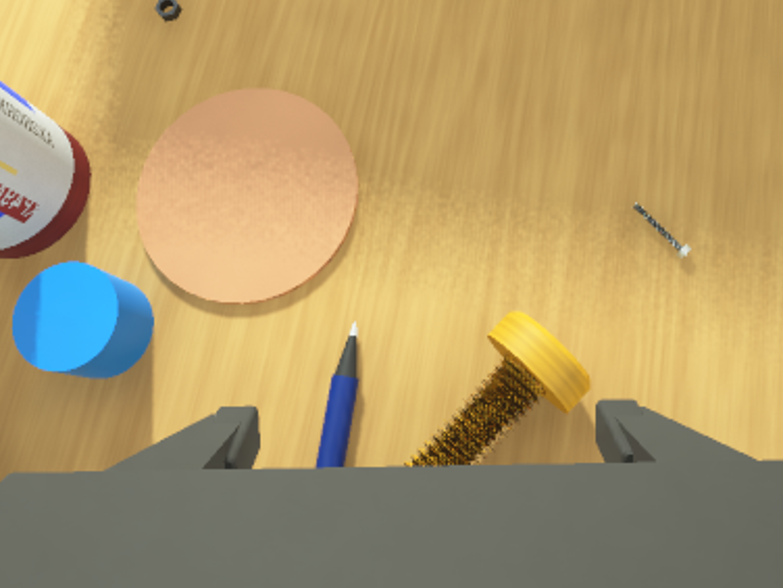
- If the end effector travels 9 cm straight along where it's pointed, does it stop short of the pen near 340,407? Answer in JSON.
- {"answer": true}
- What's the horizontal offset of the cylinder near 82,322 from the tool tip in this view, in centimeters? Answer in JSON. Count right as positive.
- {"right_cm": -12.3}
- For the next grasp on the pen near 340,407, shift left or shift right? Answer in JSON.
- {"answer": "left"}
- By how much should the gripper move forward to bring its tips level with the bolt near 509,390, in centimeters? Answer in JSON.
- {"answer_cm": 10.6}
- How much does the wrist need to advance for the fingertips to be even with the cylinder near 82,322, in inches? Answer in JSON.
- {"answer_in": 4.9}
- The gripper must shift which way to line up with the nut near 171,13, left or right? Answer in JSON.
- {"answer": "left"}
